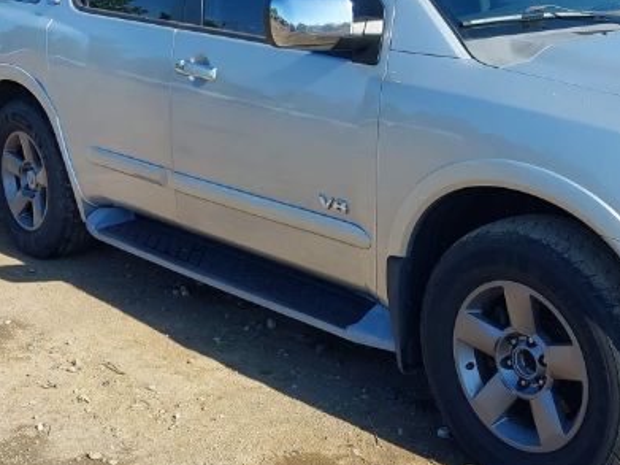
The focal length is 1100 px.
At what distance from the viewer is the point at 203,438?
3.92m

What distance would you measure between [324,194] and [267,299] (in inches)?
20.0

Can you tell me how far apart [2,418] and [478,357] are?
1.81 meters

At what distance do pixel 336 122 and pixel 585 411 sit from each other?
1289mm

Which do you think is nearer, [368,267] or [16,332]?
[368,267]

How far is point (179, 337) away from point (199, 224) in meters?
0.54

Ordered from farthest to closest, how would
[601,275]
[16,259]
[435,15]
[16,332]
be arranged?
[16,259]
[16,332]
[435,15]
[601,275]

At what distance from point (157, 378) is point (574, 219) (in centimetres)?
198

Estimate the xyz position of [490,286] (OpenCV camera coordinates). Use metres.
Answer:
(0.54, 0.16, 3.29)

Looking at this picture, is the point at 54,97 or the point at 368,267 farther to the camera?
the point at 54,97

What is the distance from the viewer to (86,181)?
207 inches

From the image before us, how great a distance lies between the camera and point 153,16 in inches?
184

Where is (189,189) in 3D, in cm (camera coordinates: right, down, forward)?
(-49, -18, 454)

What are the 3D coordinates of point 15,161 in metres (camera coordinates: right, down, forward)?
(-1.54, -0.38, 5.92)

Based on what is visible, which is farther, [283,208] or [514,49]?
[283,208]

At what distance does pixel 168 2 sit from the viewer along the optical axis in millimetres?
4608

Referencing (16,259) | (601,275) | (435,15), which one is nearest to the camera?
(601,275)

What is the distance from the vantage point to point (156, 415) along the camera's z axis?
13.5 ft

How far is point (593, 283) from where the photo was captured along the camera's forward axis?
296 cm

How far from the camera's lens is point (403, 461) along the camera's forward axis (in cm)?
369

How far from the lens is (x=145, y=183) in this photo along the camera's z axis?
483 cm

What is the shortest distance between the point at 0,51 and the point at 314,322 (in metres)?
2.71

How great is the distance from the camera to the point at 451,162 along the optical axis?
3.33 m
